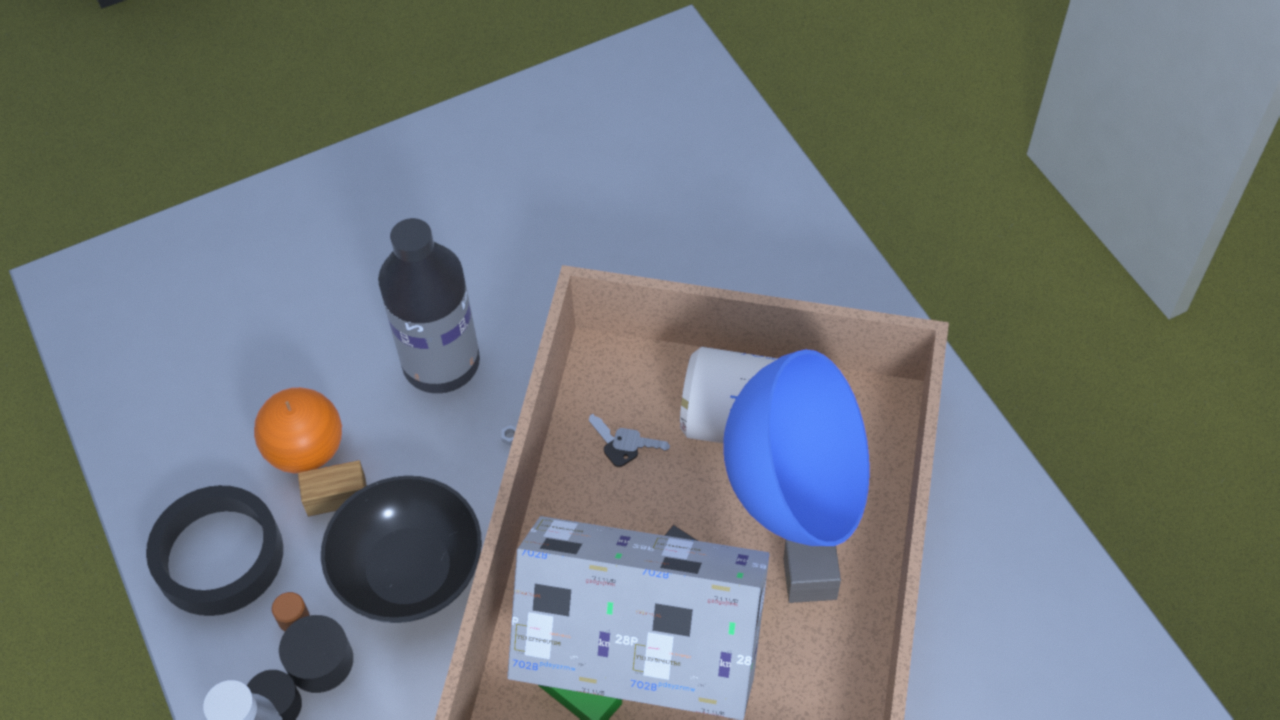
<question>Q: distance between the block at 330,486 and the bottle at 428,310?</question>
<answer>0.153 metres</answer>
<question>If I drew a straight line from the bowl at 401,549 to the cap at 278,692, how long would it be?</question>
<answer>0.141 metres</answer>
<question>From where this photo was taken, how far away is the cap at 278,692?</question>
<answer>1.085 metres</answer>
<question>how far is it point 6,506 to point 592,454</question>
<answer>1.357 metres</answer>
<question>Distance of point 711,335 from the lens?</question>
<answer>1.243 metres</answer>
<question>depth of point 1162,462</question>
<answer>2.236 metres</answer>
